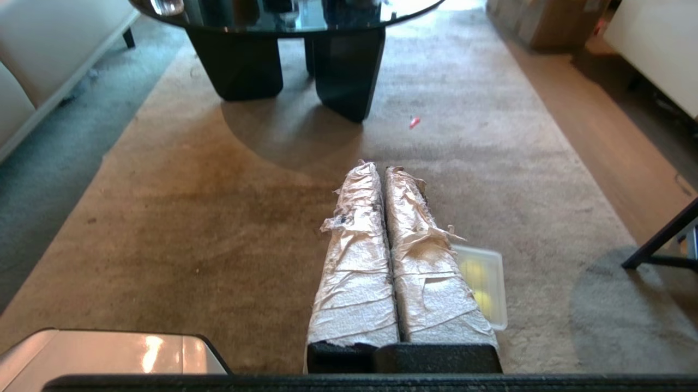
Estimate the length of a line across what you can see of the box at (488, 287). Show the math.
Real size ≈ 18.7 cm
Opposite edges: (475, 248), (503, 329)
Size in the image = √((503 - 475)² + (329 - 248)²) = 86 px
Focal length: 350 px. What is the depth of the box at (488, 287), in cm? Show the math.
Distance from the camera = focal length · real size / size in the image = 350 · 18.7 / 86 = 76.1 cm
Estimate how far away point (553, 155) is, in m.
1.16
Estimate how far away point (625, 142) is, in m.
1.23
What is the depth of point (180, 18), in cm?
77.3
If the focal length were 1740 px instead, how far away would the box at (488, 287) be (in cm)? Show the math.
Distance from the camera = focal length · real size / size in the image = 1740 · 18.7 / 86 = 378.3 cm
